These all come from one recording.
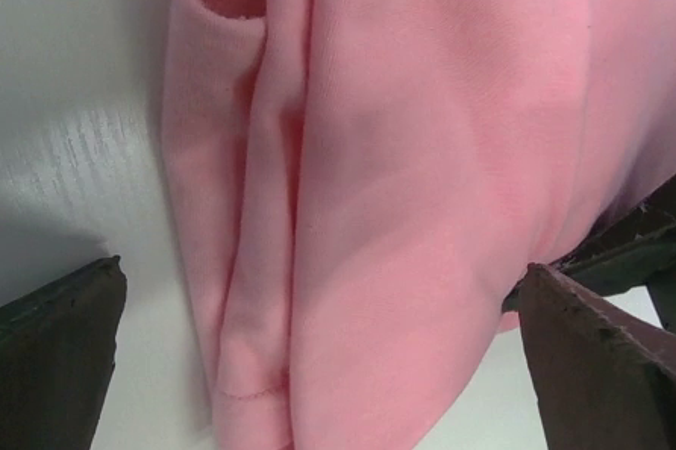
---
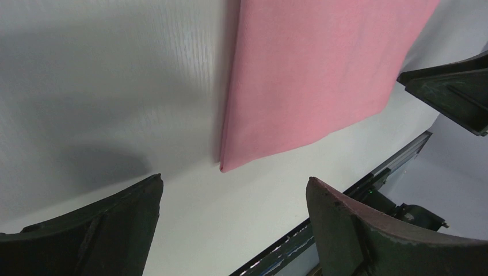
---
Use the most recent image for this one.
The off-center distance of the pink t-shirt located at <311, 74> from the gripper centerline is 5.5 cm to the right.
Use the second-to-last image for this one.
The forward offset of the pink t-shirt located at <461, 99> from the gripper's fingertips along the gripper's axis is 3.4 cm.
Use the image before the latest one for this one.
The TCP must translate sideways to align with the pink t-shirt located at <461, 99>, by 3.3 cm to the right.
